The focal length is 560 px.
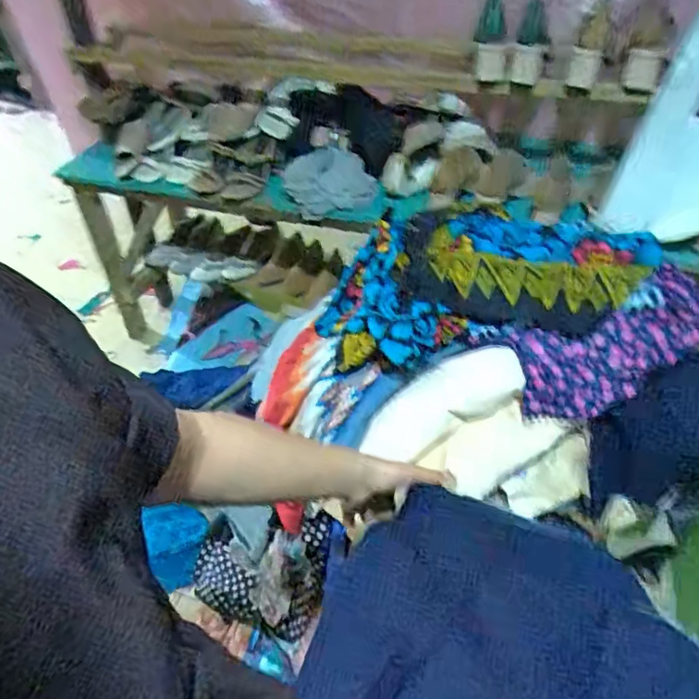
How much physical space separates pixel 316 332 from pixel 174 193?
23.90 inches

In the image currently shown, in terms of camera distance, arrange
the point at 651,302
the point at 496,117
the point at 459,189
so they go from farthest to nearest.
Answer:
the point at 459,189, the point at 496,117, the point at 651,302

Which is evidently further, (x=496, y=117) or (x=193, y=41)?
(x=193, y=41)

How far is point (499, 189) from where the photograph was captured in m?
1.21

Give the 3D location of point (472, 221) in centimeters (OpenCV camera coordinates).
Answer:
(18.9, -19.7, 86.0)

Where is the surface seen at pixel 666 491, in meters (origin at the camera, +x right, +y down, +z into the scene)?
(0.453, 0.203, 0.801)

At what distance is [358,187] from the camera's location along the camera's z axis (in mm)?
1185

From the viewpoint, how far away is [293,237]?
64.56 inches

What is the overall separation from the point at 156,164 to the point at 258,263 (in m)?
0.44

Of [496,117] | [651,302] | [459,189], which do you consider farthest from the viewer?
[459,189]

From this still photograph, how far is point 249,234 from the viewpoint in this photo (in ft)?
5.50

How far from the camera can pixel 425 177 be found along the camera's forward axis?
1.20m

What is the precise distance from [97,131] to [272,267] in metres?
0.56

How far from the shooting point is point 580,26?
1093mm

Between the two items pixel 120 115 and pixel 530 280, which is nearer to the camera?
pixel 530 280

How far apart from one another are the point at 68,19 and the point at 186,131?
1.102 ft

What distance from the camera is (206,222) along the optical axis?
67.36 inches

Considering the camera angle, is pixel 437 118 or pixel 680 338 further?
pixel 437 118

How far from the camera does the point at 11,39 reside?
2294 millimetres

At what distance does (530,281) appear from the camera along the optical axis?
2.418ft

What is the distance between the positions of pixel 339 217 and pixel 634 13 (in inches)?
25.60

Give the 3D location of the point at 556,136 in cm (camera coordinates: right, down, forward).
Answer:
(44.8, -46.2, 121.4)

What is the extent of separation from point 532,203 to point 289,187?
0.51 meters
